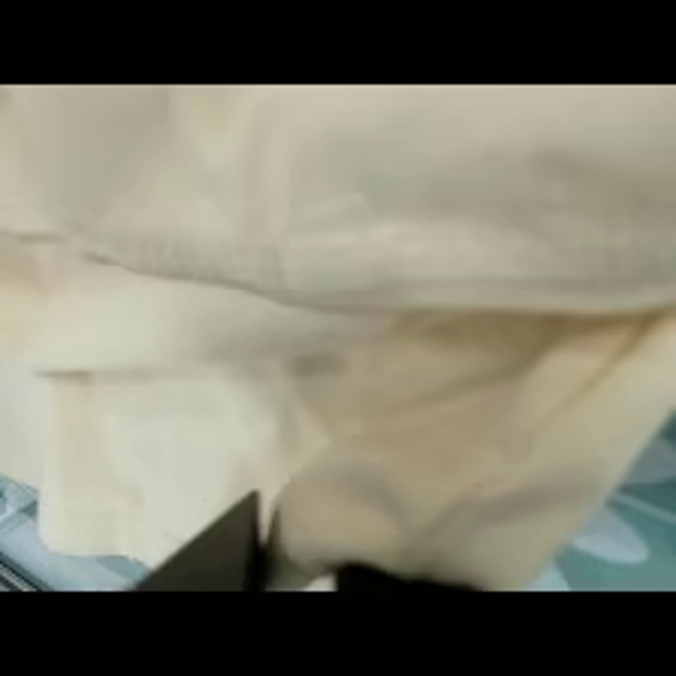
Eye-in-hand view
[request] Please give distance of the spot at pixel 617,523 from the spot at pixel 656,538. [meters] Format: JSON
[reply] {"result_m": 0.007}
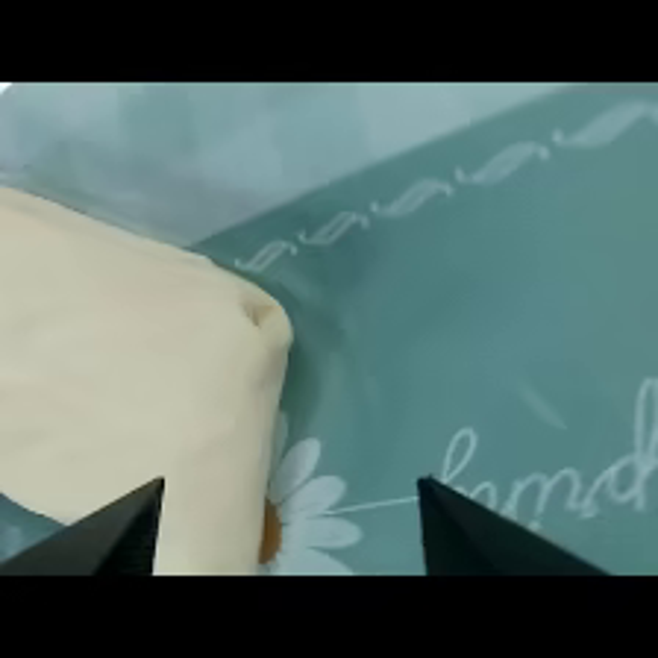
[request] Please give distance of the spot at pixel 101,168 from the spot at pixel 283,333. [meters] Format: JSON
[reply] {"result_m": 0.142}
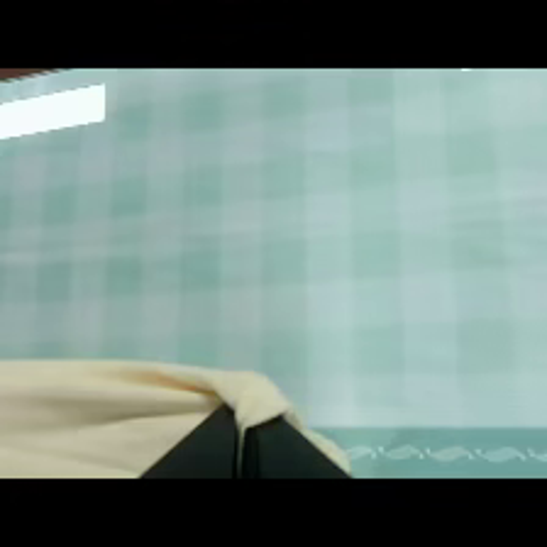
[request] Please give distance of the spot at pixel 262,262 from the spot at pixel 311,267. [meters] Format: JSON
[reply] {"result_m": 0.045}
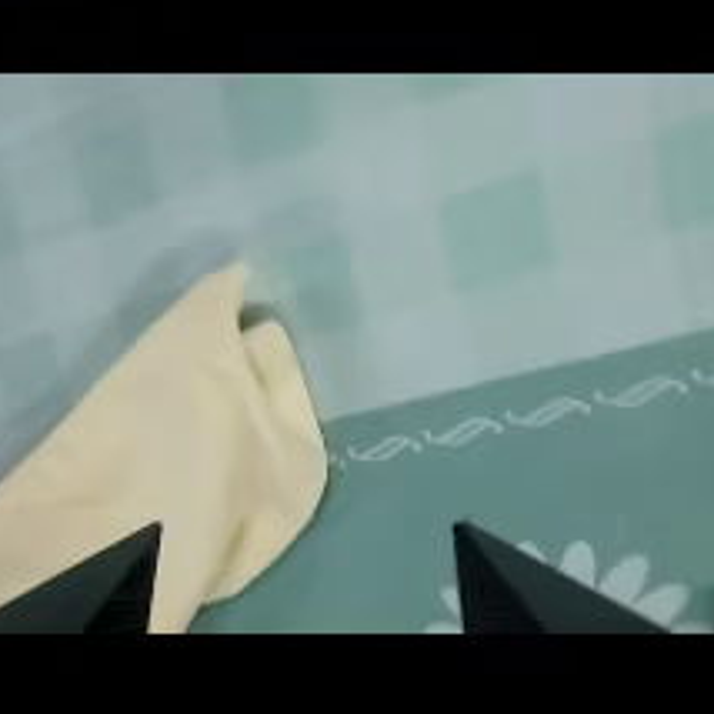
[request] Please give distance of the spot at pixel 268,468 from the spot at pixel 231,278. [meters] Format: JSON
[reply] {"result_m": 0.088}
